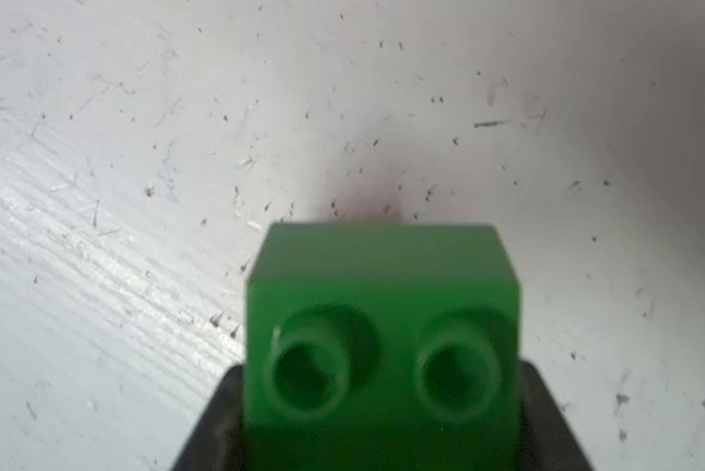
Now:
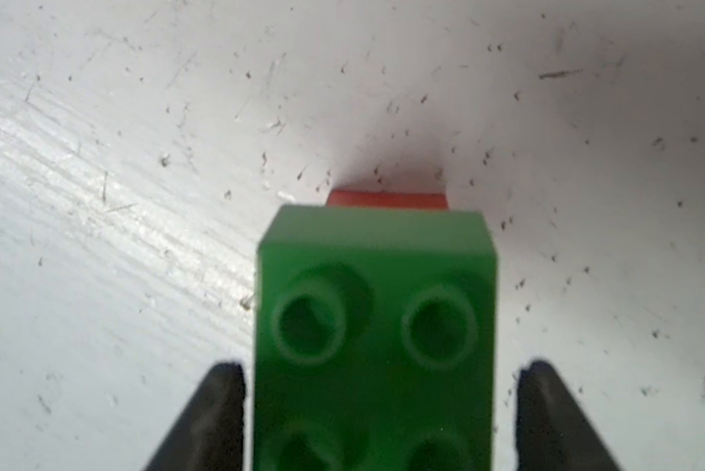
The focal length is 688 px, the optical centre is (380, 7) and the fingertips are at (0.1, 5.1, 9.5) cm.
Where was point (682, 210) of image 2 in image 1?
[595, 245]
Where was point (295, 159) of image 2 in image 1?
[263, 192]
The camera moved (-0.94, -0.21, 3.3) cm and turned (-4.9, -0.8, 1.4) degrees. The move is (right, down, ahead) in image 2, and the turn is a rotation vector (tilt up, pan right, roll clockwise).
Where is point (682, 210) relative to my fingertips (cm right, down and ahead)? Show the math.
Same point in image 1: (595, 245)
Lens distortion: small
With the camera's turn undone = (595, 245) rotated by (4.9, 0.8, -1.4) degrees = (605, 176)
Parallax in x = 605 − 682 = -77 px
Pixels from centre = 605 − 380 = 225 px
Depth = (focal length × move right − pixels from centre × move ahead) / parallax = (688 × (-0.94) − 225 × 3.3) / (-77) = (-646.72 − 742.5) / (-77) = -1389.22 / (-77) = 18.0 cm
Right of the camera ≈ 7.9 cm
Down from the camera ≈ 5.0 cm
From the fingertips = (right, down, depth) − fingertips = (7.9, 5.0, 18.0) − (0.1, 5.1, 9.5) = (7.8, -0.1, 8.5) cm
Between the fingers? no
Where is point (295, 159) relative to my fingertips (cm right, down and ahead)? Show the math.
Same point in image 1: (263, 192)
Lens distortion: small, but non-square pixels can throw off triangulation
Depth ≈ 18.8 cm
Right of the camera ≈ -2.3 cm
Down from the camera ≈ 3.9 cm
From the fingertips = (right, down, depth) − fingertips = (-2.3, 3.9, 18.8) − (0.1, 5.1, 9.5) = (-2.4, -1.2, 9.3) cm
Between the fingers? no
